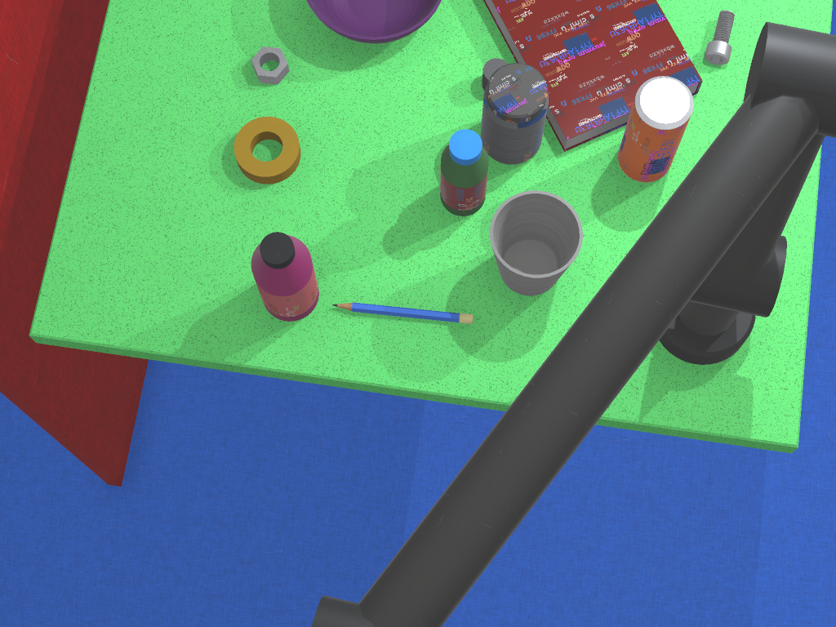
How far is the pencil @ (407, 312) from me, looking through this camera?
1.39 meters

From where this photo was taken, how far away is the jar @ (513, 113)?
1.34 meters

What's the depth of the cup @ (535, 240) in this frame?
1.42 meters

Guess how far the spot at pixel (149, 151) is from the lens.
1.45 meters

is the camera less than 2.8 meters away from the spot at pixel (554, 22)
yep

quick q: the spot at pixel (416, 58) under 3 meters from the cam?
yep

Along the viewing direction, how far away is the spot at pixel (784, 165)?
1.03 meters

